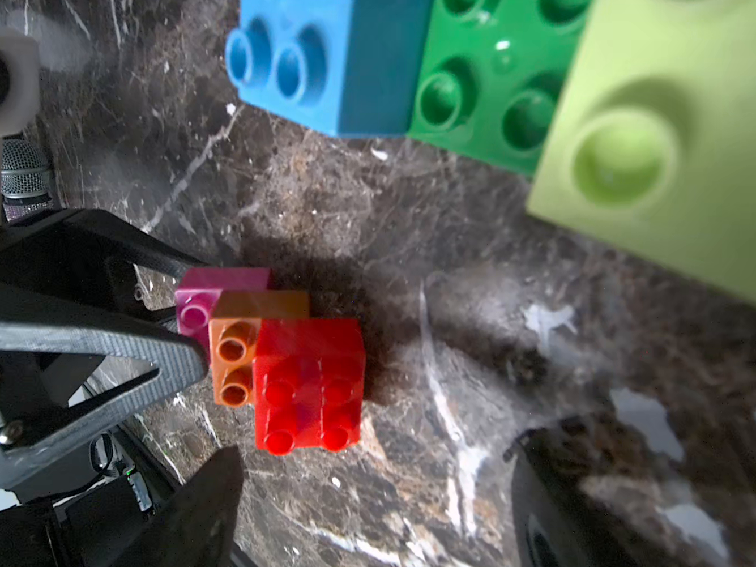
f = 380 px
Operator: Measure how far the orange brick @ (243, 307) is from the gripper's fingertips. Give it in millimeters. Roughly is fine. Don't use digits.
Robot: Sixty millimetres
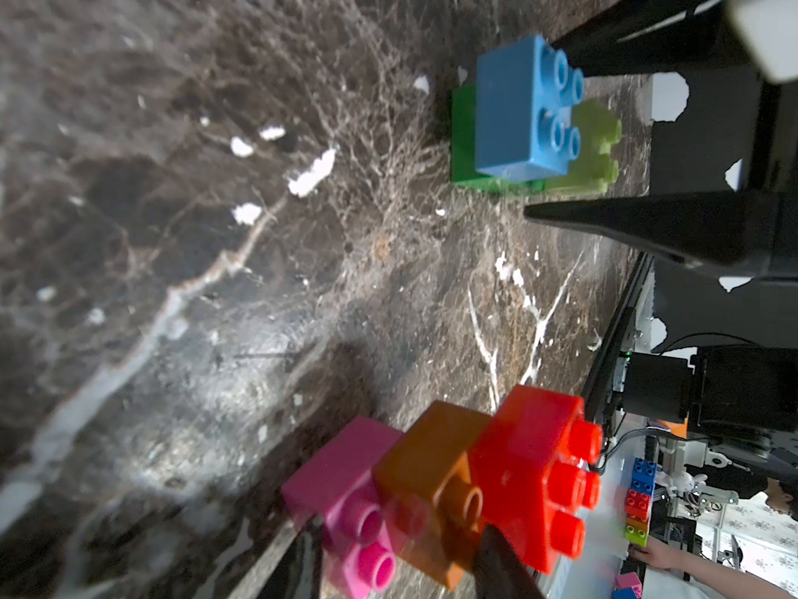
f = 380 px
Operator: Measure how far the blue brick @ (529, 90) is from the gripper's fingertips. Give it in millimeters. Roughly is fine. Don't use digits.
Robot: One hundred twenty-two millimetres
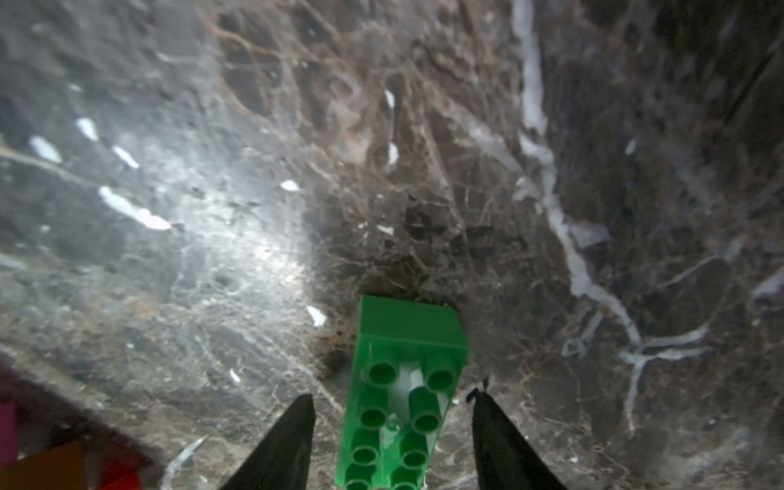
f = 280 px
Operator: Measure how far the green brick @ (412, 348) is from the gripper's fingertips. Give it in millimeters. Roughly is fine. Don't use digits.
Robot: Thirty-three millimetres
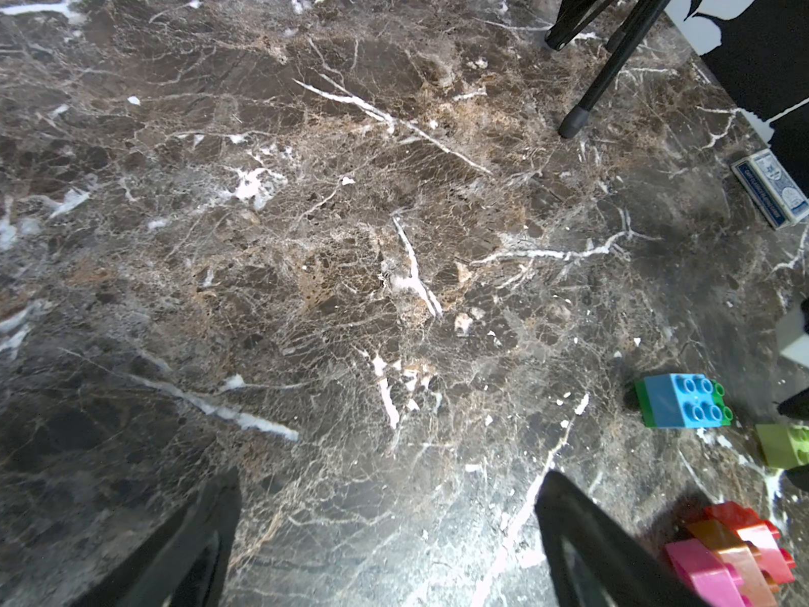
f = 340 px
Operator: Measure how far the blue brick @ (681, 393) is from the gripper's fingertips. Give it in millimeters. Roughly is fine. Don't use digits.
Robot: Two hundred thirty-three millimetres
